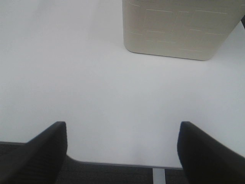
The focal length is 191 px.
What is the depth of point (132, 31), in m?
0.33
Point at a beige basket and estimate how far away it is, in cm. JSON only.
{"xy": [179, 30], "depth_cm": 31.0}
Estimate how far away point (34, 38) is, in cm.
39.9
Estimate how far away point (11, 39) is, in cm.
39.5
